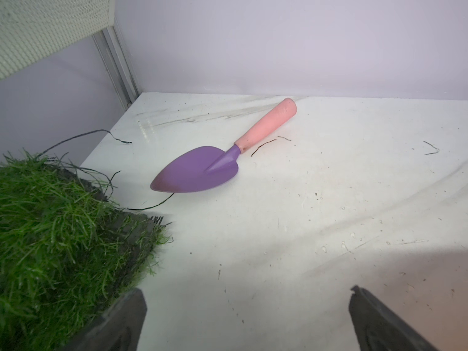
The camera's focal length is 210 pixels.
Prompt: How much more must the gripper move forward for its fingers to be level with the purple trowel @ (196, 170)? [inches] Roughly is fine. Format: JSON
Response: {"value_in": 7}

